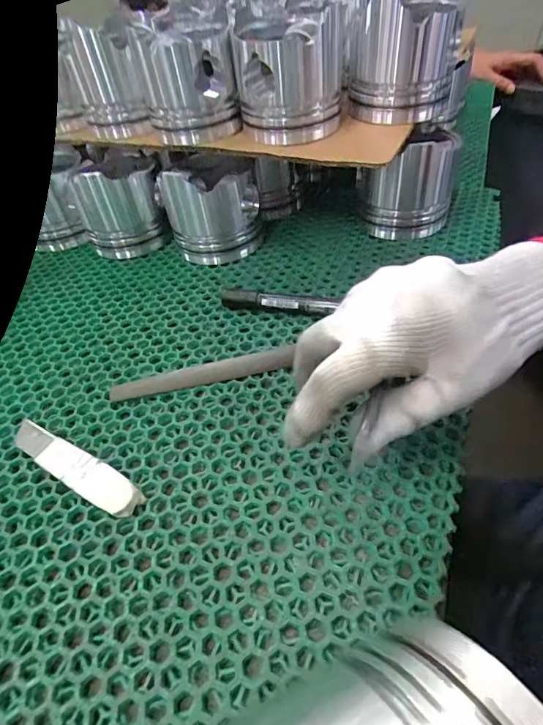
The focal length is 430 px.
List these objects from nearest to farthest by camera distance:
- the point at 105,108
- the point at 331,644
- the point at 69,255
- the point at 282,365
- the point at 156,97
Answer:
1. the point at 331,644
2. the point at 282,365
3. the point at 156,97
4. the point at 105,108
5. the point at 69,255

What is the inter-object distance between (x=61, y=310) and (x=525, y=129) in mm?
817

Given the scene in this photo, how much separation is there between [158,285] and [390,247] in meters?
0.227

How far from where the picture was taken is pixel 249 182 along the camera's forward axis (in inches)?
15.85

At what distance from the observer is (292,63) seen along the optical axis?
1.110ft

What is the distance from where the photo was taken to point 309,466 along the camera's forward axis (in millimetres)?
259

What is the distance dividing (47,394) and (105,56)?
1.017ft

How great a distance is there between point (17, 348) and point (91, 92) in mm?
255

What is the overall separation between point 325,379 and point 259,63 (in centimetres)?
28.2

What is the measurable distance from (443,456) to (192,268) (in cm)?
28.6

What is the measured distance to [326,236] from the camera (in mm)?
442

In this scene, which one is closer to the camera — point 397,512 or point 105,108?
point 397,512

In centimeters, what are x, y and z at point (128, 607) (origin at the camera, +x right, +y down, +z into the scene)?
(-7.0, 12.0, 21.0)

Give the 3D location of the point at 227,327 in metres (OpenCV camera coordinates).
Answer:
(-0.037, -0.029, 0.354)

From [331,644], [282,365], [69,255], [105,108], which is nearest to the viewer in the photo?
[331,644]

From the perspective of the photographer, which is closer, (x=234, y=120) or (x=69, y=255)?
(x=234, y=120)

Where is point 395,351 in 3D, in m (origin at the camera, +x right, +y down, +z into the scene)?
(0.057, -0.005, 0.197)

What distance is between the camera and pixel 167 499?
249mm

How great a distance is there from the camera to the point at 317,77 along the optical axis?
0.353 metres

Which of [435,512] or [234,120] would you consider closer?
[435,512]

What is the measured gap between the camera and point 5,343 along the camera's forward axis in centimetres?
36.8

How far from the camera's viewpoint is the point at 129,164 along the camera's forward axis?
0.455 meters

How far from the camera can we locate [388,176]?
39.5 centimetres
